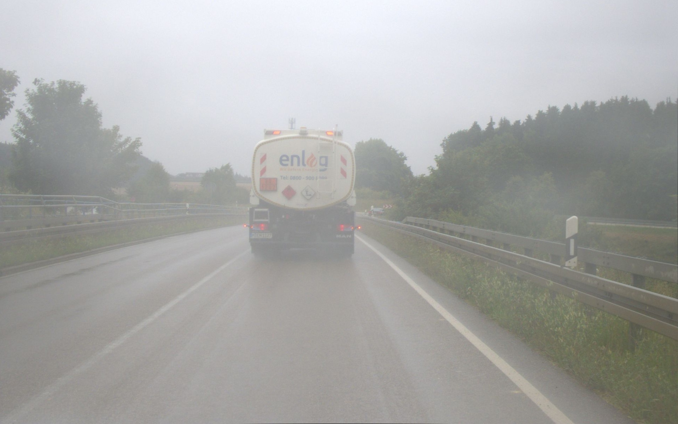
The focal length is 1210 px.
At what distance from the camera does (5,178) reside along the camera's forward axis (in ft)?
132

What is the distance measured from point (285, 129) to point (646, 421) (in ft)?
65.1

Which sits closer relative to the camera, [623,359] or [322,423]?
[322,423]

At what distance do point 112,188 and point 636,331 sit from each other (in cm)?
6188

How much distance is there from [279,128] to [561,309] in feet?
49.6

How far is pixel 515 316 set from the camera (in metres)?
14.3

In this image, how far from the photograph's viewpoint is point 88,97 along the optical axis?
6098 cm

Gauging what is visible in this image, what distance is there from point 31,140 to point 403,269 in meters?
37.6

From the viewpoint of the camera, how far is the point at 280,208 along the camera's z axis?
27308 millimetres

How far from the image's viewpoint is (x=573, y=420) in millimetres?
8499

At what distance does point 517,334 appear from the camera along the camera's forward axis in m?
13.1

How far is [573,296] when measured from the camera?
509 inches

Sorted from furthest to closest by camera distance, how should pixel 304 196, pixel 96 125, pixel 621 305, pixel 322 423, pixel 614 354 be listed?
pixel 96 125, pixel 304 196, pixel 621 305, pixel 614 354, pixel 322 423

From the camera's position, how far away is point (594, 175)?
43.4 feet

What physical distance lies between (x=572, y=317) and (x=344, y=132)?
1545 centimetres

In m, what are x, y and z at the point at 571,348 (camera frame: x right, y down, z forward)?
(2.11, 1.24, 11.02)

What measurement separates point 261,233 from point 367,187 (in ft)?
8.59

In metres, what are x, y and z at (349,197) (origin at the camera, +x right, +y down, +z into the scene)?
(0.22, -0.32, 27.34)

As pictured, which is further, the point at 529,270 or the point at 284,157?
the point at 284,157

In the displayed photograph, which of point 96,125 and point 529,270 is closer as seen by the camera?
point 529,270

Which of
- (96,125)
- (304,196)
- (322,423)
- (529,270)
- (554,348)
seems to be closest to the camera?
(322,423)

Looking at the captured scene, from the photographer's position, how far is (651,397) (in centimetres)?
848

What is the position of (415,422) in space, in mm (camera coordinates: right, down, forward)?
(500, 1376, 7972)
